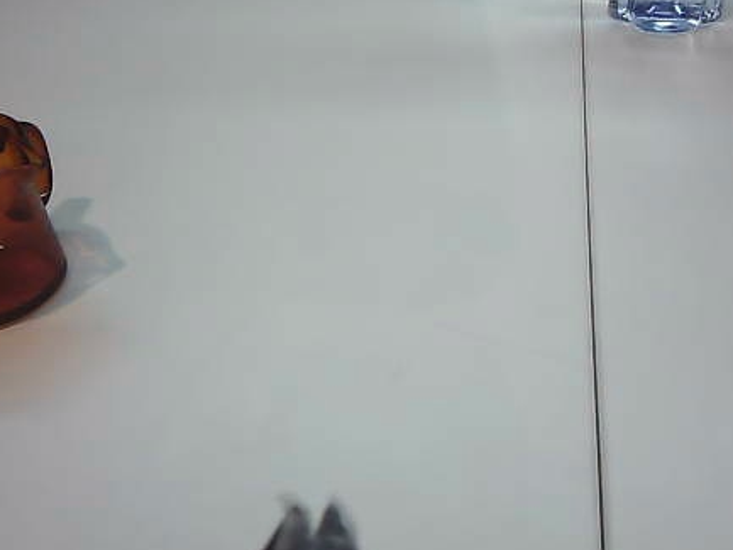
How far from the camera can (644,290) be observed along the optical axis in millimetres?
274

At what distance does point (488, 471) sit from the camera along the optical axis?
0.23m

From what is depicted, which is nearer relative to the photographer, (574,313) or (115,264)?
(574,313)

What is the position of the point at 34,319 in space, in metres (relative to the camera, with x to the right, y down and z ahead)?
(-0.124, 0.016, 0.296)

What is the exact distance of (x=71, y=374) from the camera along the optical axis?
27.3 centimetres

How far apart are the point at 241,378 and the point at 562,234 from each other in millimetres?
135

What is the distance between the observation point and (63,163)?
14.72 inches

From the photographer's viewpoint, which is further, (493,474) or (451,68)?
(451,68)

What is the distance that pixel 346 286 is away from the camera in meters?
0.29

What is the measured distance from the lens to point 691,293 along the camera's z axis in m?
0.27

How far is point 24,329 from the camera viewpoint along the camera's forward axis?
0.29m

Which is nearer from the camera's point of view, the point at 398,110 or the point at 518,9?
the point at 398,110

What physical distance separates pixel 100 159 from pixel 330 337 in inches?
6.76

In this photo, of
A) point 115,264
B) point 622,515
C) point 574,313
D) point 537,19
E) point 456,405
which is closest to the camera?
point 622,515

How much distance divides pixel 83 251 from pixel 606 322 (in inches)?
8.24

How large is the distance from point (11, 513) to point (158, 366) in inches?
2.42

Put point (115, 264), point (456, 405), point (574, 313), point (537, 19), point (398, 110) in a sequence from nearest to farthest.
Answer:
1. point (456, 405)
2. point (574, 313)
3. point (115, 264)
4. point (398, 110)
5. point (537, 19)

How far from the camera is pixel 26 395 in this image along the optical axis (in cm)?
26.8

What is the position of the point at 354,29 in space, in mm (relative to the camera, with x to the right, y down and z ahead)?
(-7, -147, 453)

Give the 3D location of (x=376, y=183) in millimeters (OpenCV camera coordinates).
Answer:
(4, -40, 338)

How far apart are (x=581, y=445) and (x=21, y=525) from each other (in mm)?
165

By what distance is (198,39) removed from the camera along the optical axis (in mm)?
462
